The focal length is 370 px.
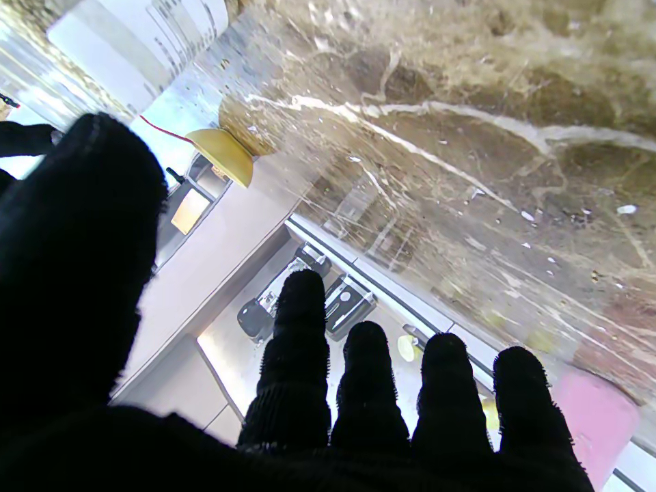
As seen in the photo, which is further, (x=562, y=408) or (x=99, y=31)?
(x=562, y=408)

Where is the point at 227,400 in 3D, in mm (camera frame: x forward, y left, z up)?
(714, 187, -291)

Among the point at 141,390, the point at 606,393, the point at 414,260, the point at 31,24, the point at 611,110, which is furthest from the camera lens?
the point at 141,390

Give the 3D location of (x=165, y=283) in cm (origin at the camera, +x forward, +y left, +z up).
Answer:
(97.0, 40.5, -9.4)

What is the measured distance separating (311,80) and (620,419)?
0.965 feet

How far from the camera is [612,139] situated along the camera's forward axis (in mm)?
91

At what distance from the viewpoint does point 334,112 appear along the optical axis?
0.199 m

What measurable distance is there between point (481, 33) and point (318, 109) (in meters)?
0.127

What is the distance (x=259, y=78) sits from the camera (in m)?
0.234

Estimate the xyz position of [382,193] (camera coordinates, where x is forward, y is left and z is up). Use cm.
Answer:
(25.2, -3.7, 3.5)

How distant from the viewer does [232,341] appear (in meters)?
0.788

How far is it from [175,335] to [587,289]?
89.1 centimetres

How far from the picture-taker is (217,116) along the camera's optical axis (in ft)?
1.371

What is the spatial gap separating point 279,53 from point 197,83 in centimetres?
20.2

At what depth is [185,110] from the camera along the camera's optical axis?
51.7 centimetres

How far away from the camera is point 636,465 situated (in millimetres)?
444

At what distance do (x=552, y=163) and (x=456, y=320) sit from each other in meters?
0.396

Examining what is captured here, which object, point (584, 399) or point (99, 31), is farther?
point (584, 399)

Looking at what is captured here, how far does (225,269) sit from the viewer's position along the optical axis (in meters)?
0.945

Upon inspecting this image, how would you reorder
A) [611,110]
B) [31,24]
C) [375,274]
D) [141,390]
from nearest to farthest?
[611,110], [31,24], [375,274], [141,390]

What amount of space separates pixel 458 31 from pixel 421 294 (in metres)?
0.405

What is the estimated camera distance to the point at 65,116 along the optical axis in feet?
0.473

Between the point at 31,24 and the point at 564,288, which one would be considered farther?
the point at 564,288
